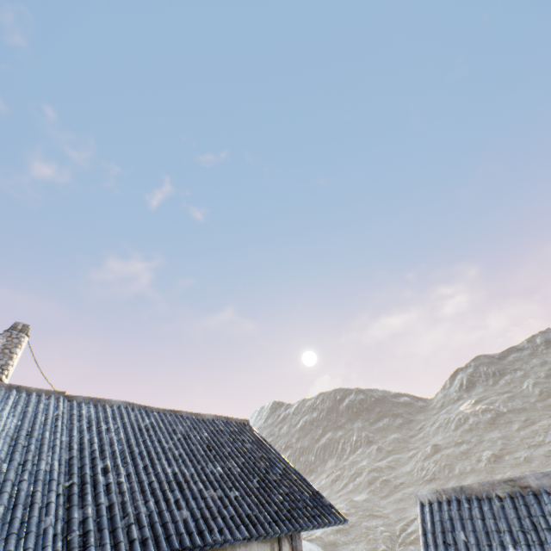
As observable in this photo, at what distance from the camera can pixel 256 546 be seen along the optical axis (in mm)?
5359

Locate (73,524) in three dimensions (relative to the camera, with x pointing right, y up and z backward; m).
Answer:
(-2.73, -3.37, -3.73)

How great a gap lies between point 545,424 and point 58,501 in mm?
74942

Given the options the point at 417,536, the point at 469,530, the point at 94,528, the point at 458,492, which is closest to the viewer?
the point at 94,528

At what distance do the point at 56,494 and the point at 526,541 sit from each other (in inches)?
290

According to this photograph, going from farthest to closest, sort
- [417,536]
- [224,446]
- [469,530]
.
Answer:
[417,536], [224,446], [469,530]

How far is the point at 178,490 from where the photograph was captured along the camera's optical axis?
5258 mm

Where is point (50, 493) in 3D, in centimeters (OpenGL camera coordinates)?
(-328, -318, -402)

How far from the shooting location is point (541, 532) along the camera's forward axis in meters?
4.41

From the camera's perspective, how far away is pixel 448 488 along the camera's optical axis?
227 inches

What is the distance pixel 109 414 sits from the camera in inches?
272

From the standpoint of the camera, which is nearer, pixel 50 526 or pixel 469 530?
pixel 50 526

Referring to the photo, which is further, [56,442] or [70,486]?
[56,442]

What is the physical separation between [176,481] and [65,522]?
2.05 metres

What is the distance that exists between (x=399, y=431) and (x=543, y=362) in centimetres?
4556

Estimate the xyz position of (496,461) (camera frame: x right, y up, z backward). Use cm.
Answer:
(3522, -2959, -4394)

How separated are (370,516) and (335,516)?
154 feet

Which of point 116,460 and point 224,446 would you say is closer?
point 116,460

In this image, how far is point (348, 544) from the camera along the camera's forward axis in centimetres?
3400

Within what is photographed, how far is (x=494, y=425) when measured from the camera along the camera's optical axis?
57.6 m

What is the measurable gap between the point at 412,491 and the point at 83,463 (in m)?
58.2

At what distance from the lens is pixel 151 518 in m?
4.35

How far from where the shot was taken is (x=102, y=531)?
3809 millimetres
